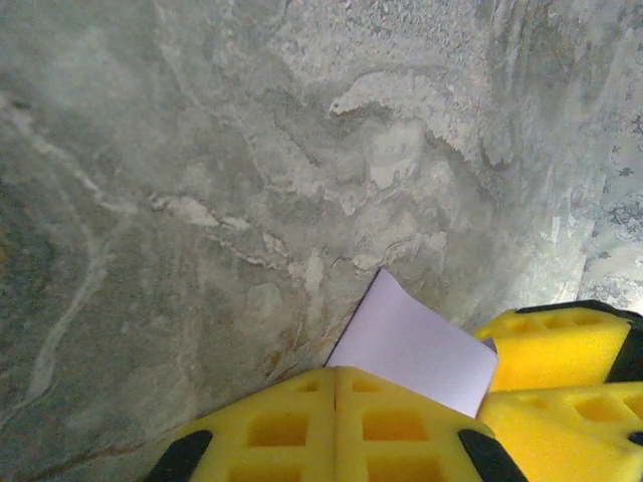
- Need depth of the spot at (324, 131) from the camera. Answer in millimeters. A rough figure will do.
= 76
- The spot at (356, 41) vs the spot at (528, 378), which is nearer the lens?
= spot at (356, 41)
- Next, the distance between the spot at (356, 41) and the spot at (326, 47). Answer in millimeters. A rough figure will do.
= 9
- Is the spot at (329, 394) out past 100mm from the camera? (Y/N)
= N
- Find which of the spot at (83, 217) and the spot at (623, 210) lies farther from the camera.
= spot at (623, 210)
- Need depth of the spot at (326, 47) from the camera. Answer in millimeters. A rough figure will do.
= 71
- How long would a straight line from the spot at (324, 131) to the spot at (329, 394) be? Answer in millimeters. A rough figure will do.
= 51
